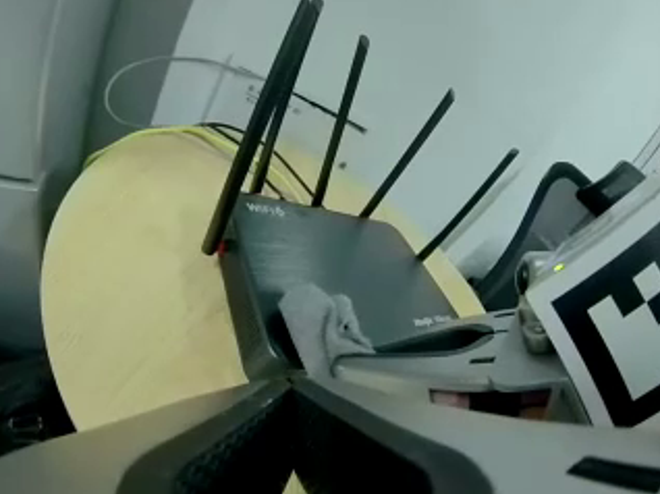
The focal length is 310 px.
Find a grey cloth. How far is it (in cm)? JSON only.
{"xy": [324, 324], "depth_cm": 19.6}
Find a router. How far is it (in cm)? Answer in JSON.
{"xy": [272, 243], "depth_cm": 26.3}
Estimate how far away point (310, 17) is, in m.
0.175
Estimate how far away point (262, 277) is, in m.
0.229
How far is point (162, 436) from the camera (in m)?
0.061
